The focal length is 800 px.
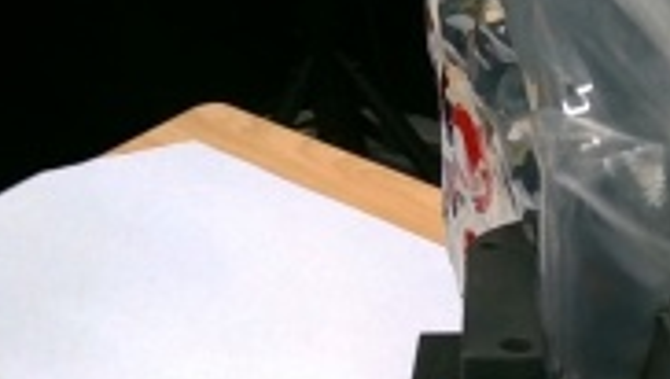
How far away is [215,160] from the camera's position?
71.7cm

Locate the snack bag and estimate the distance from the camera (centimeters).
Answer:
(579, 31), 7.9 centimeters

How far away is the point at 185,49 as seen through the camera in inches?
62.50

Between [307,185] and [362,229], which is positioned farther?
[307,185]

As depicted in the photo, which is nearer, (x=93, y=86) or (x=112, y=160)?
(x=112, y=160)

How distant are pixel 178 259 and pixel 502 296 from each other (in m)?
0.539

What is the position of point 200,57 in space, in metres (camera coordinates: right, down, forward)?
(-0.242, -0.248, 1.616)

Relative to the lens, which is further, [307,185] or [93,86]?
[93,86]

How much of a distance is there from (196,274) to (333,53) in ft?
3.809

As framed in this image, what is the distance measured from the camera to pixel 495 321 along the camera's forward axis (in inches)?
3.26

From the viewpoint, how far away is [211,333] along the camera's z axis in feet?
1.775

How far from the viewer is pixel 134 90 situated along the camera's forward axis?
5.074 ft

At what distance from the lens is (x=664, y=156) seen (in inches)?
3.07

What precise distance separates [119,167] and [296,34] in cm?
105.6

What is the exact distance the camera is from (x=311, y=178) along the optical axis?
68.7 centimetres

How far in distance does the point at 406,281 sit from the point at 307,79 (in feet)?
4.031

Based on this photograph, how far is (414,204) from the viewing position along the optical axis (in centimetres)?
63.4

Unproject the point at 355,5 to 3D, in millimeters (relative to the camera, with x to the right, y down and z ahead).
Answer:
(48, -375, 1687)
